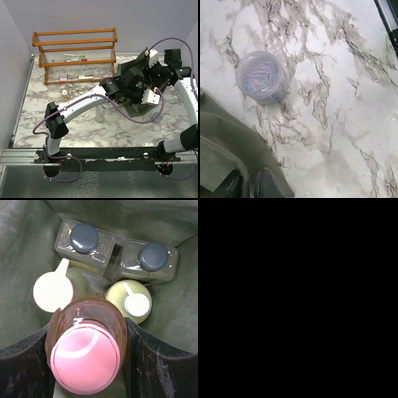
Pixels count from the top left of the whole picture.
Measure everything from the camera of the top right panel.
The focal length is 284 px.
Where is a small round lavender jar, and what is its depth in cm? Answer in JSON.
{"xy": [261, 75], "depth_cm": 35.4}
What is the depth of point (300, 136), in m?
0.38
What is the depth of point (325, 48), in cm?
38.4
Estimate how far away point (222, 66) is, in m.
0.42
